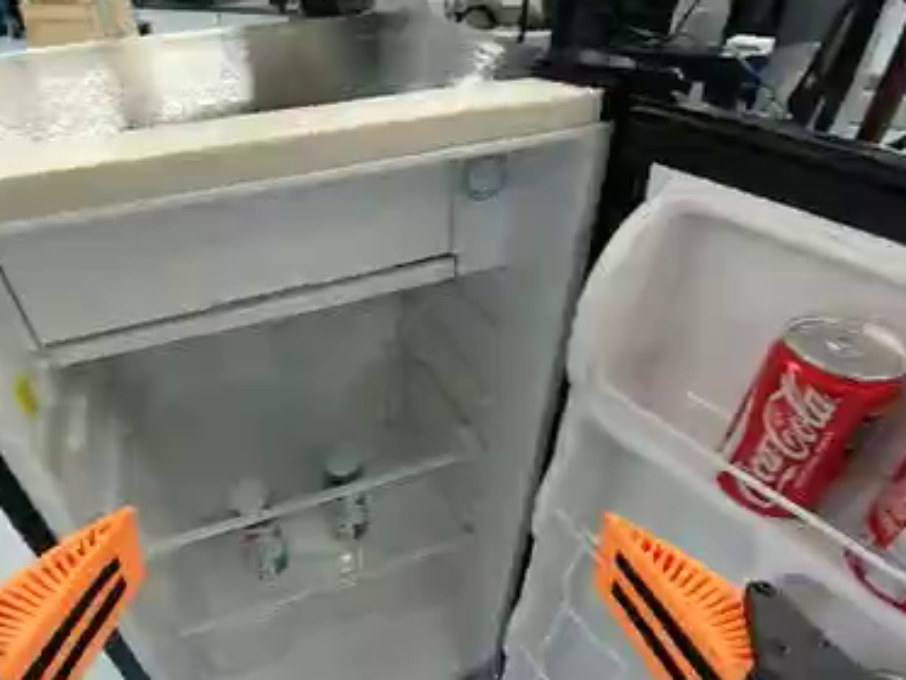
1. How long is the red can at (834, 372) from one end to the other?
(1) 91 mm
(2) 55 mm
1
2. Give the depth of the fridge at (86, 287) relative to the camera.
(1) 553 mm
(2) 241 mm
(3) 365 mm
3
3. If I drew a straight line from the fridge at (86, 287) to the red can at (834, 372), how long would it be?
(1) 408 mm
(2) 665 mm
1
